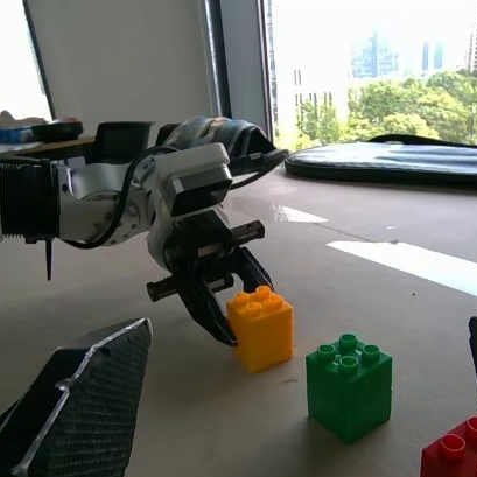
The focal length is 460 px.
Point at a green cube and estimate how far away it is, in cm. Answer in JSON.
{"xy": [350, 372], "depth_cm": 21.4}
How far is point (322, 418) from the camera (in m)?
0.238
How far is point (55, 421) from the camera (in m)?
0.062
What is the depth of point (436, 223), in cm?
51.7
